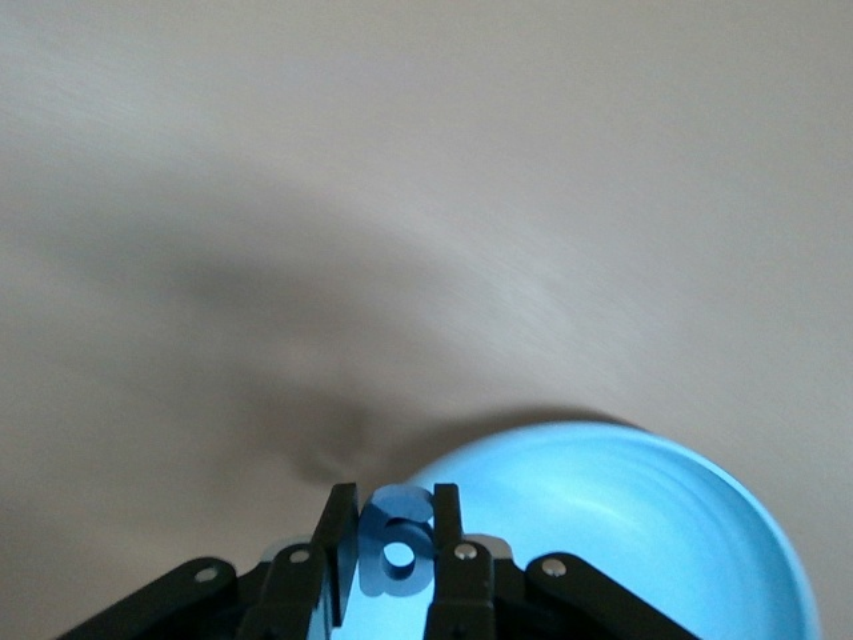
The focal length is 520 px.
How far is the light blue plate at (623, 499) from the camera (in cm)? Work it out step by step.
Actual size ≈ 15.2 cm
Opposite edges: (458, 450), (809, 588)
Size in pixels = √((809 - 458)² + (588 - 450)²) = 377 px
Depth = focal length · actual size / size in pixels = 520 · 15.2 / 377 = 21.0 cm
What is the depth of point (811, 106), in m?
0.216
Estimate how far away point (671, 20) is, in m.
0.211
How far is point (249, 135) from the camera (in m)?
0.207
